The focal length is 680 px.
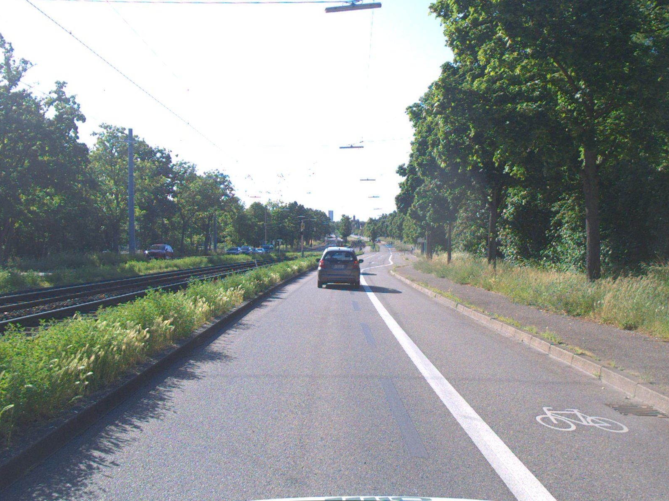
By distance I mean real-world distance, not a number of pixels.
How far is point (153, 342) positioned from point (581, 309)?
994cm

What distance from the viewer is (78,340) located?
6.79 m

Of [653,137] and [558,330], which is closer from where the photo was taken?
[558,330]

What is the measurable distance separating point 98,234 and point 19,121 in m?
37.1

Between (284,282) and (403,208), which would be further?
(403,208)

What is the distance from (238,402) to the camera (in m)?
6.68

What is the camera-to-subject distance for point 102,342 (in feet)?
22.8

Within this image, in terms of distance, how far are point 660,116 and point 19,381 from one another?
13710mm

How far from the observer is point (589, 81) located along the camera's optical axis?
555 inches

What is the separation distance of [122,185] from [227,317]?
56.4 meters

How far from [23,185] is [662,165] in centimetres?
3008

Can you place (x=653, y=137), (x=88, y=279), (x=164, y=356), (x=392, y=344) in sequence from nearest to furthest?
(x=164, y=356) → (x=392, y=344) → (x=653, y=137) → (x=88, y=279)

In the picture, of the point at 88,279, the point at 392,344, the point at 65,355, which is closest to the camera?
the point at 65,355

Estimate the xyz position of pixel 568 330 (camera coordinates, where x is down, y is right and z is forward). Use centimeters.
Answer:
(135, 415, 1192)

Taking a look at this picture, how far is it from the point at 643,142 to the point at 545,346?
635 cm

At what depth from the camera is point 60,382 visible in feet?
18.2

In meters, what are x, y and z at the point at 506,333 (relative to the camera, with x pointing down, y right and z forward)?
(1.50, 3.25, 12.68)

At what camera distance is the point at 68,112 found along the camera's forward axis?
3840cm

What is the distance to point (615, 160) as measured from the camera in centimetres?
1924

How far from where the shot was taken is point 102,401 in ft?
20.2

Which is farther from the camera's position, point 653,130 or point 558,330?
point 653,130

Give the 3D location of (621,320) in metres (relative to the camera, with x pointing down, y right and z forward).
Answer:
(1.23, 5.33, 12.46)

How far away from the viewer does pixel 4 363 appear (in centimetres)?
533
